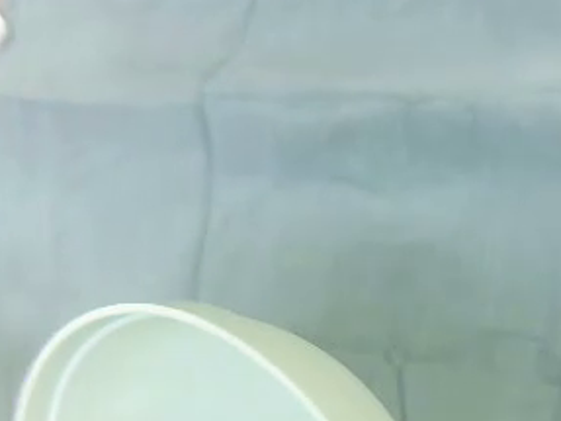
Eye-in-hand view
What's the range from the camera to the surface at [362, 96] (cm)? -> Roughly 29.5 cm
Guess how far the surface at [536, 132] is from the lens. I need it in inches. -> Roughly 10.5 in
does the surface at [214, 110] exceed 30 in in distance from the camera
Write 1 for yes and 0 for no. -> 0
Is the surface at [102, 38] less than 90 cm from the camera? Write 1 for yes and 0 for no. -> 1
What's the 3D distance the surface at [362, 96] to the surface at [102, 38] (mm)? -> Roughly 175 mm
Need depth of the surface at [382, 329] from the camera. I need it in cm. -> Roughly 30.4 cm
